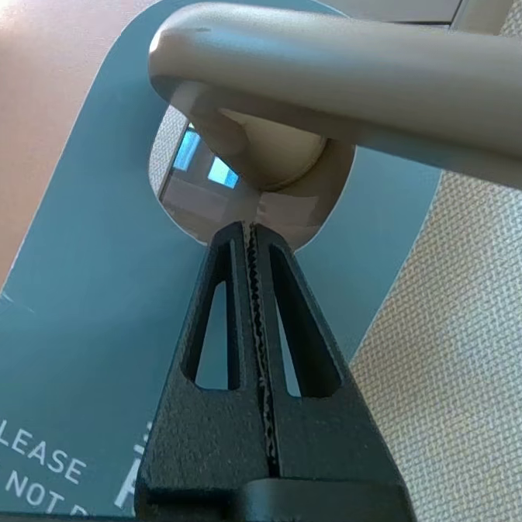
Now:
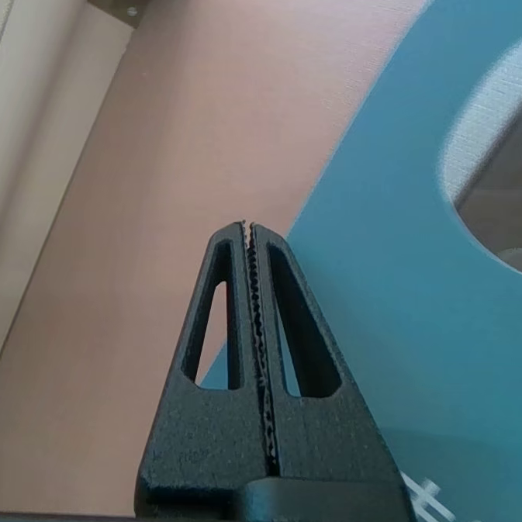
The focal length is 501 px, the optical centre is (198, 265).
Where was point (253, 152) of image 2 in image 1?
[30, 196]
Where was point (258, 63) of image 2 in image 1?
[27, 110]
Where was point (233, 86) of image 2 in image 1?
[8, 134]
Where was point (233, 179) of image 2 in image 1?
[16, 225]
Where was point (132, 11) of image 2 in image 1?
out of view
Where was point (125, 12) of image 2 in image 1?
out of view
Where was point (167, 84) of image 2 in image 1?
out of view
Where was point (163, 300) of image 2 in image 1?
out of view
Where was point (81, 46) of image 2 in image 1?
out of view
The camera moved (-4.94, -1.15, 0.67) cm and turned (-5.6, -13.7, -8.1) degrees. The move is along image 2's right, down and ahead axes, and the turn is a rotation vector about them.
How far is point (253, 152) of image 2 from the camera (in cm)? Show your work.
In image 1: (30, 196)
Lens distortion: small
With the camera's turn undone = (30, 196) rotated by (5.6, 13.7, 8.1) degrees = (168, 135)
Disparity in x = 168 - 253 = -85 px
Pixels from centre = 168 - 198 = -30 px
Depth = (focal length * move right - pixels from centre * move ahead) / disparity = (501 * (-4.94) - (-30) * 0.67) / (-85) = (-2474.94 - (-20.1)) / (-85) = -2454.84 / (-85) = 28.9 cm
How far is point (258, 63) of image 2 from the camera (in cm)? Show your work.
In image 1: (27, 110)
Lens distortion: small
With the camera's turn undone = (27, 110) rotated by (5.6, 13.7, 8.1) degrees = (175, 49)
Disparity in x = 175 - 258 = -83 px
Pixels from centre = 175 - 198 = -23 px
Depth = (focal length * move right - pixels from centre * move ahead) / disparity = (501 * (-4.94) - (-23) * 0.67) / (-83) = (-2474.94 - (-15.41)) / (-83) = -2459.53 / (-83) = 29.6 cm
